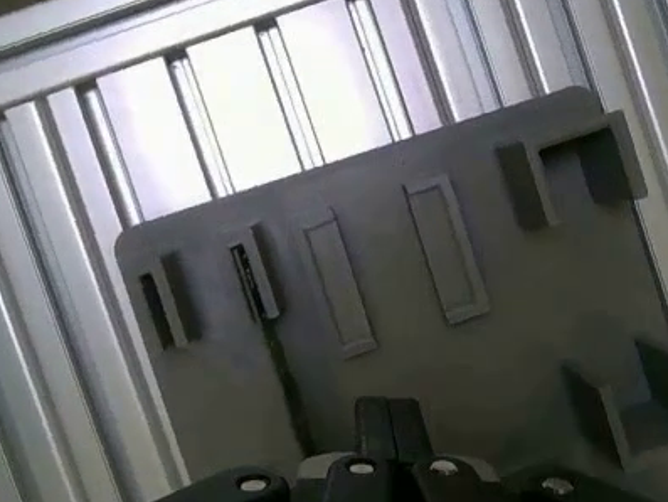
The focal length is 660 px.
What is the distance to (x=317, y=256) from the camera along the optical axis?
263 millimetres

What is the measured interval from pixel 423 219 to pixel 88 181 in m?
0.139

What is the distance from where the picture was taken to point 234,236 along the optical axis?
25.2 cm

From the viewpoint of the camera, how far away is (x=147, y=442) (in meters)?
0.281

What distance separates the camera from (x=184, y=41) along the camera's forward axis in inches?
10.68

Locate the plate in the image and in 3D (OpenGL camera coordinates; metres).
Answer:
[505, 359], at (0.070, -0.044, -0.274)

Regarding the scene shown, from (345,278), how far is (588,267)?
100 mm

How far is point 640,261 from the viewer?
10.75 inches

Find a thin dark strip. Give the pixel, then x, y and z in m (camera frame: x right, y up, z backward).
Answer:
[285,376], at (-0.020, -0.051, -0.274)

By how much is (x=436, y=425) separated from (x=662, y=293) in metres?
0.111

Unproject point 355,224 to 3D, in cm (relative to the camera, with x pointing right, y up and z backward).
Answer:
(0.9, 1.1, -27.0)

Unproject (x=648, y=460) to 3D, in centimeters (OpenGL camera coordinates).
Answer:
(11.4, -7.6, -24.2)

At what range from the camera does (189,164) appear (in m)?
0.274

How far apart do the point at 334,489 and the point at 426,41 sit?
8.45 inches

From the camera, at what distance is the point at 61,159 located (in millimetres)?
274

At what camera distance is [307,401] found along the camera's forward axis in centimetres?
27.5
